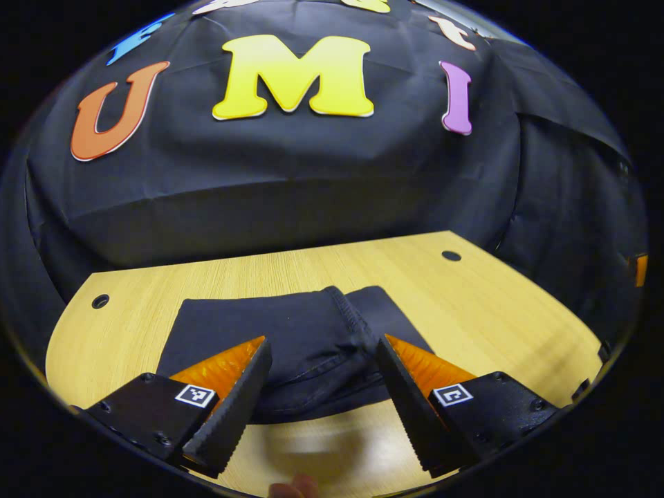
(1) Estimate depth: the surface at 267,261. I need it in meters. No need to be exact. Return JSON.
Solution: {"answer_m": 0.46}
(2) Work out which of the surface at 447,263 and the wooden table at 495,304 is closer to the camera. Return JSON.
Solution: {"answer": "wooden table at 495,304"}
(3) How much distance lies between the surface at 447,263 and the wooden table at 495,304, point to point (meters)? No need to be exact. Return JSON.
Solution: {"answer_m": 0.18}
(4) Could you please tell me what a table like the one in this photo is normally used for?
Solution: Working at or placing things on.
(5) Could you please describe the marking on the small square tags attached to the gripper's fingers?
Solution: Each tag has a black-and-white, blocky pattern like a fiducial marker.
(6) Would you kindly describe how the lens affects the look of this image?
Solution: The wide, fisheye-style lens curves the scene and leaves the corners dark.
